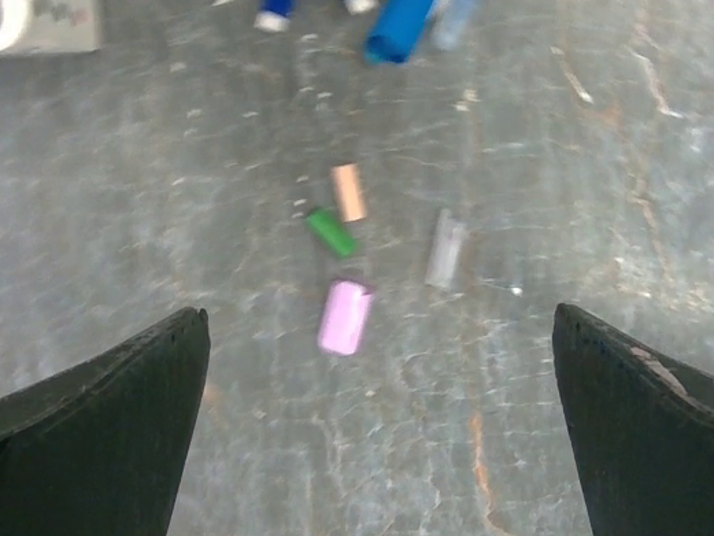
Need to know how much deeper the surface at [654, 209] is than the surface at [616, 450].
7.9 inches
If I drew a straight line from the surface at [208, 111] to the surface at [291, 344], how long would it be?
5.6 inches
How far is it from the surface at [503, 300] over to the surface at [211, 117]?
7.6 inches
